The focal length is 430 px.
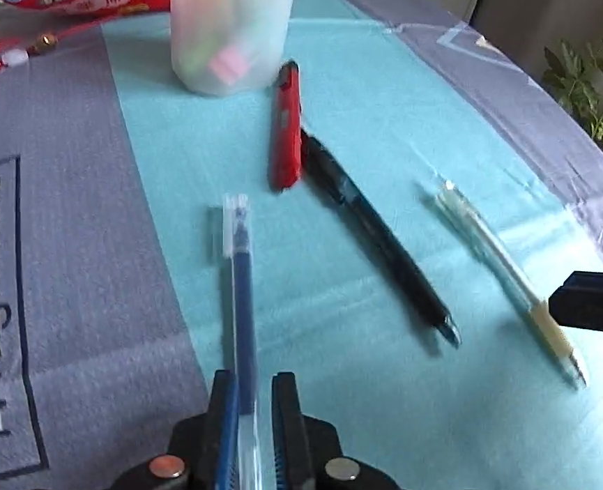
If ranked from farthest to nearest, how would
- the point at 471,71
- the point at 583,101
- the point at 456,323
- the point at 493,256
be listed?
the point at 583,101
the point at 471,71
the point at 493,256
the point at 456,323

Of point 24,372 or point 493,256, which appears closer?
point 24,372

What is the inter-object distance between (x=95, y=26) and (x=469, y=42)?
1.196 feet

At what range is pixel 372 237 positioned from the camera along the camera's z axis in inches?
7.64

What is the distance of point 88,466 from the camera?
0.112m

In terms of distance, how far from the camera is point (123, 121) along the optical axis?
218 mm

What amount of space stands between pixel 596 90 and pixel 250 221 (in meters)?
0.662

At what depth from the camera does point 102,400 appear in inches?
5.00

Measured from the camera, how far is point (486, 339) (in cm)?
17.6

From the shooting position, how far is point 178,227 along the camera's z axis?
0.180 meters

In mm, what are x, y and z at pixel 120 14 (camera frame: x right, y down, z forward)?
(-148, -201, 304)

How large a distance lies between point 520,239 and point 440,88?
0.492 feet

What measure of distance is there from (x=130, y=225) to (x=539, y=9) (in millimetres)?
929

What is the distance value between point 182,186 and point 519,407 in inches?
7.20

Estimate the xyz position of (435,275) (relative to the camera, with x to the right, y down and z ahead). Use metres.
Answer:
(0.062, 0.013, 0.191)

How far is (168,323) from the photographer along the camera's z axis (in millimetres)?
151

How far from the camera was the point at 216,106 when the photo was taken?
240 millimetres

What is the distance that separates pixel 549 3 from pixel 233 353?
0.935m

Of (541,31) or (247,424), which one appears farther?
(541,31)

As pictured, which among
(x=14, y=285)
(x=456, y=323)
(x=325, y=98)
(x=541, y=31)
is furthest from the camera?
(x=541, y=31)

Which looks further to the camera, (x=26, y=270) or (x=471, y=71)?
(x=471, y=71)

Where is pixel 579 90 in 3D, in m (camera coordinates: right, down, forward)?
(0.420, -0.237, 0.512)

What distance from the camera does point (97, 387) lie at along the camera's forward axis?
12.9 centimetres
